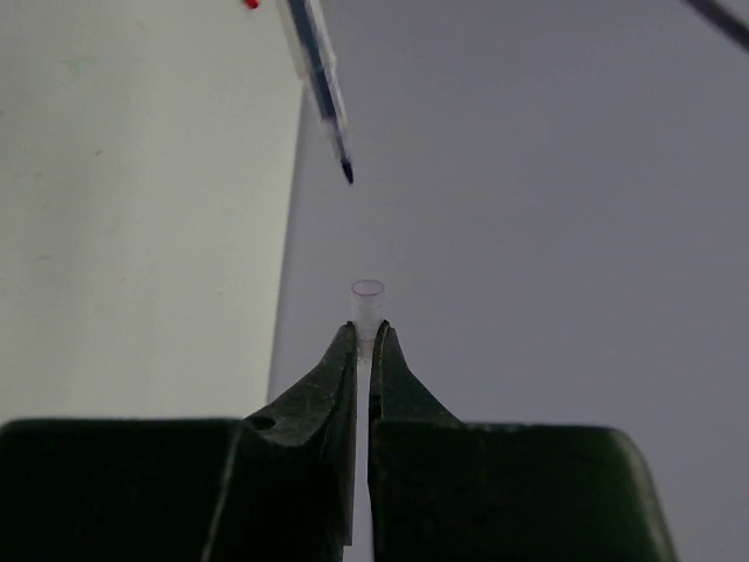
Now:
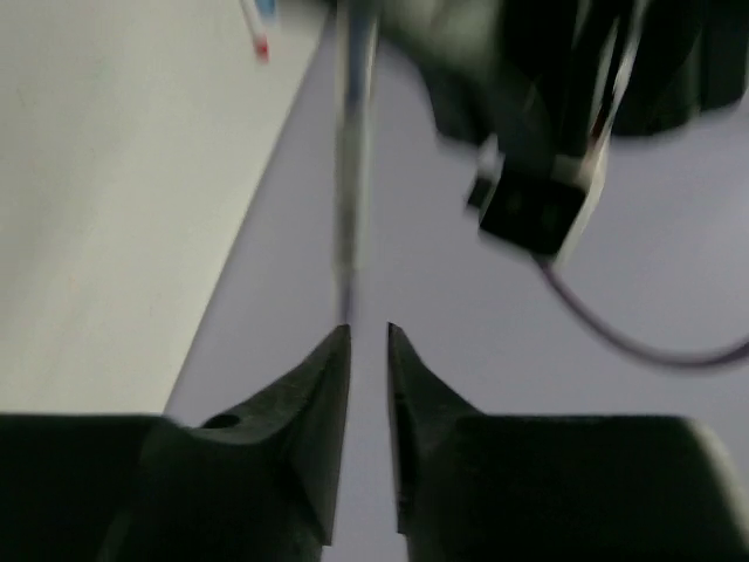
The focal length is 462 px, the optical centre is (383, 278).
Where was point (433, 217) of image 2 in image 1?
[483, 128]
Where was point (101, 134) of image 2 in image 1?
[102, 136]
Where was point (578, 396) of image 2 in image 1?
[702, 283]
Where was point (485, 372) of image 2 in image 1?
[581, 282]
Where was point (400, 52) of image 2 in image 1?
moved
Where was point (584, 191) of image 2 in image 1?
moved
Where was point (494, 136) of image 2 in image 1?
moved
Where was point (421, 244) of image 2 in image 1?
[477, 161]
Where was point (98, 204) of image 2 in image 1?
[126, 205]
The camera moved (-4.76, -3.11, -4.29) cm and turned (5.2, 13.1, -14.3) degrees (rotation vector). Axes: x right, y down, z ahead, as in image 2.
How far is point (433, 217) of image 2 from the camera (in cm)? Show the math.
Match in image 1: (483, 128)
Lens distortion: small
Corrected for the turn = (483, 128) rotated by (-5.2, -13.1, 14.3) degrees = (403, 191)
Disparity in x = 403 − 433 = -30 px
Pixels from centre = 403 − 383 = 20 px
Depth = (focal length × move right − pixels from centre × move ahead) / disparity = (462 × (-4.76) − 20 × (-4.29)) / (-30) = (-2199.12 − (-85.8)) / (-30) = -2113.32 / (-30) = 70.4 cm
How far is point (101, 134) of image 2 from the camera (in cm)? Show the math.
Match in image 1: (102, 136)
Lens distortion: small
Corrected for the turn = (102, 136) rotated by (-5.2, -13.1, 14.3) degrees = (-5, 72)
Disparity in x = -5 − 101 = -106 px
Pixels from centre = -5 − 383 = -388 px
Depth = (focal length × move right − pixels from centre × move ahead) / disparity = (462 × (-4.76) − (-388) × (-4.29)) / (-106) = (-2199.12 − 1664.52) / (-106) = -3863.64 / (-106) = 36.4 cm
